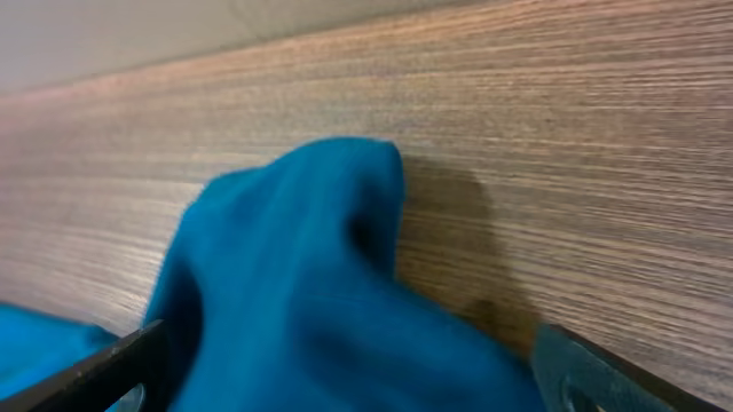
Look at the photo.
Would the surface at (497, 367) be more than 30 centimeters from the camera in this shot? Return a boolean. false
